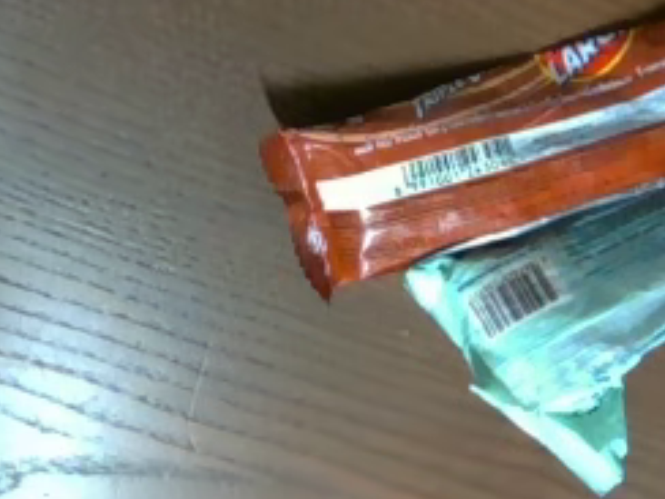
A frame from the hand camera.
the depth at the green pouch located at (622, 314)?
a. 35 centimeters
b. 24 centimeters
b
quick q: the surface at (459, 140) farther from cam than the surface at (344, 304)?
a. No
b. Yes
a
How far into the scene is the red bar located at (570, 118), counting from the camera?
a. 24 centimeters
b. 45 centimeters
a
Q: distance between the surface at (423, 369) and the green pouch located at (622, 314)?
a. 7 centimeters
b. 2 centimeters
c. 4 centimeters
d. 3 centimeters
a
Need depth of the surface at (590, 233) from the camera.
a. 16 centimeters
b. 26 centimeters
b
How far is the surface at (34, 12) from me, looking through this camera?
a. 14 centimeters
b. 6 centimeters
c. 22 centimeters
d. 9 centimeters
c
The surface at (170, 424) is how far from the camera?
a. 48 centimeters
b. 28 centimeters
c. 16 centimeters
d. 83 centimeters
b
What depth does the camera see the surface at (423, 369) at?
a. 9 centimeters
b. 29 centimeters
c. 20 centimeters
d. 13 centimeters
b
